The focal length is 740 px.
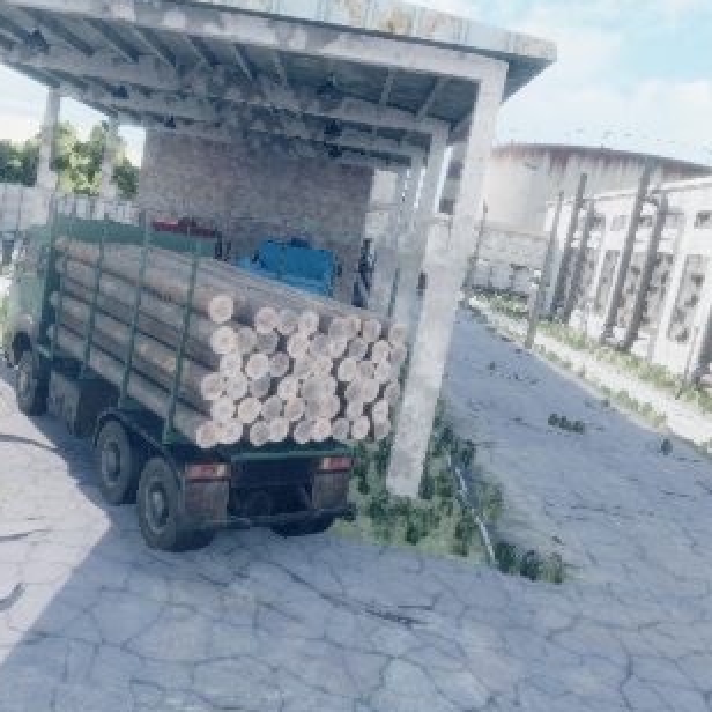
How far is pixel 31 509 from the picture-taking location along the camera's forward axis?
10068 millimetres

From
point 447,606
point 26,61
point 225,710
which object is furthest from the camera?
point 26,61

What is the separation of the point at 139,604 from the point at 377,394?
4182 millimetres

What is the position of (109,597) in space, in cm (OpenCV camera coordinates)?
(-289, 278, 846)

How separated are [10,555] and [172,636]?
2470mm

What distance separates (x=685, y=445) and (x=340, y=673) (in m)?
19.4

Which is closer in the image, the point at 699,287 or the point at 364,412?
the point at 364,412

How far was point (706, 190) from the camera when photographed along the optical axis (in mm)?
44458

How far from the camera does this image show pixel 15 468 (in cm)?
1144

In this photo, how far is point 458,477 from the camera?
15.5 meters

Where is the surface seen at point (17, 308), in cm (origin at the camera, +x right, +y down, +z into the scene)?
(-689, -98, 1434)

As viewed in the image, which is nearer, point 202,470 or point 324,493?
point 202,470

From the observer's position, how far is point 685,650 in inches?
412

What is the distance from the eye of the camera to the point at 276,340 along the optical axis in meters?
9.14

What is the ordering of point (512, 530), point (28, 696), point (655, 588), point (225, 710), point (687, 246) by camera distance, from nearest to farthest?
point (28, 696) < point (225, 710) < point (655, 588) < point (512, 530) < point (687, 246)

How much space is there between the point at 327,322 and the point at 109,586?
415 centimetres

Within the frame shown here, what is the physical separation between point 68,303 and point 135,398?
296 centimetres

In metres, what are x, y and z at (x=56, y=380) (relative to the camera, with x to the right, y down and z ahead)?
(-5.11, 0.39, 12.11)

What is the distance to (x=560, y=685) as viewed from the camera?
8892 mm

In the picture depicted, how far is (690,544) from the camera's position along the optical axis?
48.8ft

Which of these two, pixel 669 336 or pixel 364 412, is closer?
pixel 364 412

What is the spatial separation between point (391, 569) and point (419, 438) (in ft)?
11.4

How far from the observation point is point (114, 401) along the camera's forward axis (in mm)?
11805
